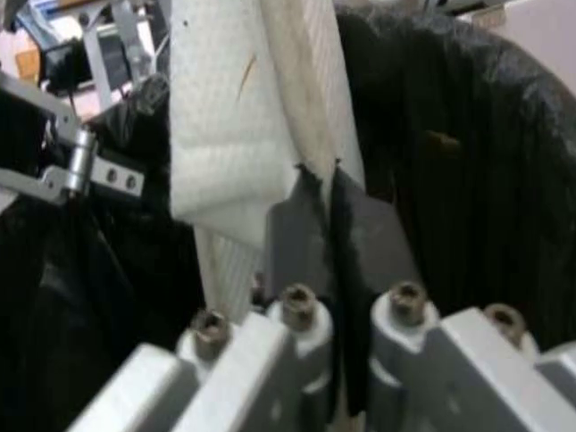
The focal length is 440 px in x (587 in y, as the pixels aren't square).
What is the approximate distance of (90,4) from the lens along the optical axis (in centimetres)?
227.9

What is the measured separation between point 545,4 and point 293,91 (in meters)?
0.534

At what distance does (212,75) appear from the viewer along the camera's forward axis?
0.493ft

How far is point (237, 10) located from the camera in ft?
0.472

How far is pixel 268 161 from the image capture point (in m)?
0.147

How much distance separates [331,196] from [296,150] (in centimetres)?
1.7

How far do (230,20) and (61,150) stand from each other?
0.121 meters

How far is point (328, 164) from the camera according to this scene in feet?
0.475

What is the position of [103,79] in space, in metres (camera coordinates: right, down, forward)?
(-1.085, -0.600, 2.491)

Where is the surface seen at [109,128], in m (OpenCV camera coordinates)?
(-0.098, -0.036, 0.234)

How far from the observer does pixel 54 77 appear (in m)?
2.648

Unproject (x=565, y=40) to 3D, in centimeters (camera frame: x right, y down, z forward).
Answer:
(35.5, -16.9, 54.7)

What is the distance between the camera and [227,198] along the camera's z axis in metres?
0.153

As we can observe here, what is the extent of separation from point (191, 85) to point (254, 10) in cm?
3.2

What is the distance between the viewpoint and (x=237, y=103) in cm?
14.9

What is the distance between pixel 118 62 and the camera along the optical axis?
8.464 ft
